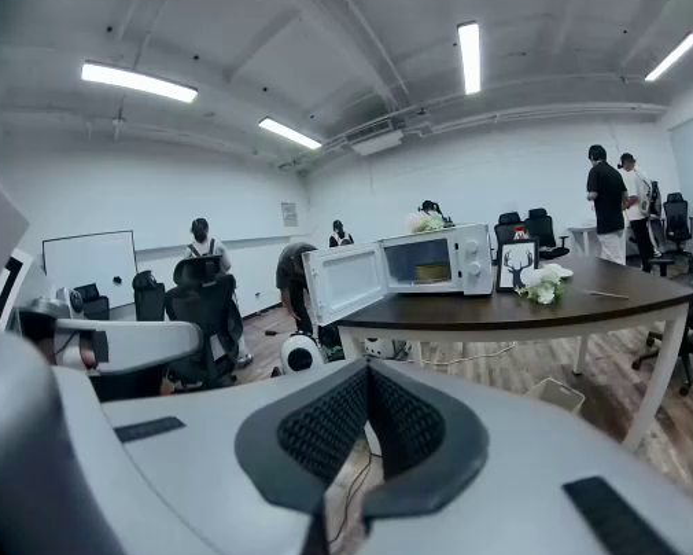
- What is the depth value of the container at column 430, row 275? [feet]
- 2.9 ft
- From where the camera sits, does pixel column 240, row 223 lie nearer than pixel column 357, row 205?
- yes
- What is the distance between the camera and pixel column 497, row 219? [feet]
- 10.2 ft
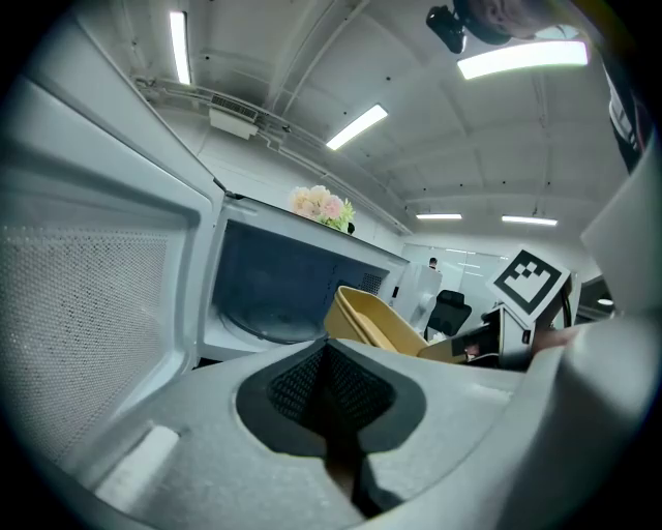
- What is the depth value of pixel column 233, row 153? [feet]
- 8.6 ft
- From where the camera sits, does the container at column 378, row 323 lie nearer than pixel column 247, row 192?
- yes
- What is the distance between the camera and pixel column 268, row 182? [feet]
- 10.2 ft
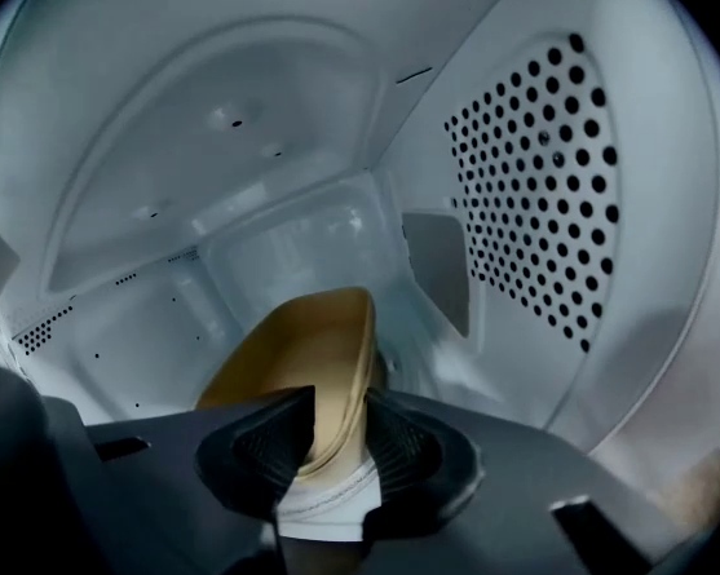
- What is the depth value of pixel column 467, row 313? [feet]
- 0.3 ft
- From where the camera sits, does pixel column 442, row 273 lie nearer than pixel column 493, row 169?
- no
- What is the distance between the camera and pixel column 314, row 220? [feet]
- 0.8 ft
